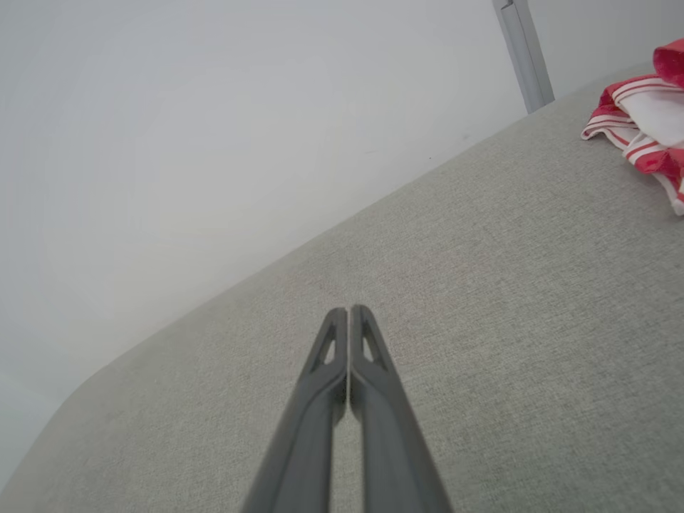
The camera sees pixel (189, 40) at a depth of 501 mm.
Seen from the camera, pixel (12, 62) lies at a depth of 477 mm.
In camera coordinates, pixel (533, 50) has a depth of 556 mm.
